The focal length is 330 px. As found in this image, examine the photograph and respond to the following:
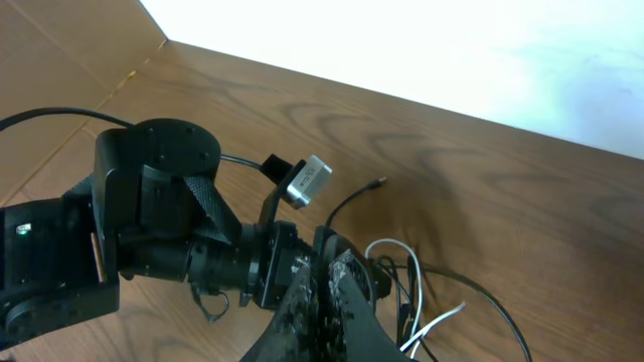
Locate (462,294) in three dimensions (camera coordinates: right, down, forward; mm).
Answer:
(188, 151, 427)

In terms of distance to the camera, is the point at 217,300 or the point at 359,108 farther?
the point at 359,108

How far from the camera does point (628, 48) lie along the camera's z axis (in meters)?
0.350

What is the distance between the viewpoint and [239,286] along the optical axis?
252mm

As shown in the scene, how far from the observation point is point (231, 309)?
49.7 centimetres

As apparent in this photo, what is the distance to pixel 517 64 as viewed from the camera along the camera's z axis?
0.431m

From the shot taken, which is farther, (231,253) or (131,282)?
(131,282)

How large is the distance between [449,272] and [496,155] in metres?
0.202

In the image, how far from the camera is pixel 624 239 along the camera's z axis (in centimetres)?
40.9

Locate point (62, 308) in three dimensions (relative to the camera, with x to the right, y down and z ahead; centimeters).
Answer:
(-14.8, 7.5, 18.7)

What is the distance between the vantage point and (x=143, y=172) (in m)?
0.189

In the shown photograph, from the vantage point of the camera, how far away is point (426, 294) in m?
0.437

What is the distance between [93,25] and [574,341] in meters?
1.099

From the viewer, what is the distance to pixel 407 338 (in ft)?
1.352

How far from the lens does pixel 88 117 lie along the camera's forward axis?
0.847 meters

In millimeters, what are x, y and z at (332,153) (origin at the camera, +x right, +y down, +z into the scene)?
(25, -47, 591)

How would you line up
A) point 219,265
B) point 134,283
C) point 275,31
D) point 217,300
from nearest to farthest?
point 219,265 → point 217,300 → point 134,283 → point 275,31

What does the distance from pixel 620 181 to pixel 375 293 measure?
1.402 feet

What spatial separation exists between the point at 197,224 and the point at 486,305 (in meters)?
0.374

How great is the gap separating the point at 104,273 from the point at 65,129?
0.824 metres

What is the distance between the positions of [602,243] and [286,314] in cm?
50.9

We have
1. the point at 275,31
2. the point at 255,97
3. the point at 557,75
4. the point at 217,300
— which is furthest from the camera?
the point at 255,97
